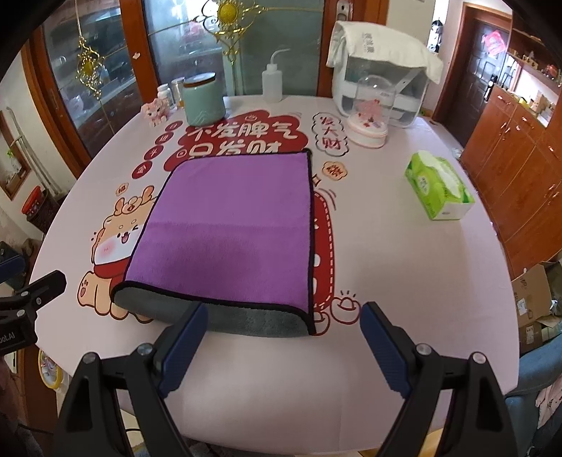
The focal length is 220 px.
(1) Tell me how far it is between the green tissue box at (439, 185) and the surface at (325, 173). Use centimetres. Tell me briefly.
Solution: 22.2 centimetres
(2) Tell me how far it is between the surface at (205, 71) and the surface at (286, 413). Use centimetres. Tell me briefly.
Solution: 93.5 centimetres
(3) Tell me how far it is between the surface at (370, 91) and the surface at (218, 405). Use centimetres. Tell me briefly.
Solution: 61.4 centimetres
(4) Tell me how far it is between the surface at (272, 204) and the surface at (223, 164). Use centimetres. Tell me briefly.
Solution: 15.2 centimetres
(5) Depth of the green tissue box at (439, 185) from the viewer? Use centimetres. Tell me briefly.
Solution: 31.6 centimetres from the camera.
(6) What depth would a depth sensor at the camera report for the surface at (325, 173)? Use centimetres. Tell me briefly.
Solution: Close to 41.1 centimetres.
(7) How far away from the viewer does the surface at (272, 204) sit? Use centimetres. Tell me briefly.
Solution: 35.9 centimetres or so.
(8) How far away from the viewer does the surface at (223, 164) sit? Use centimetres. Tell me briefly.
Solution: Depth: 42.2 centimetres.
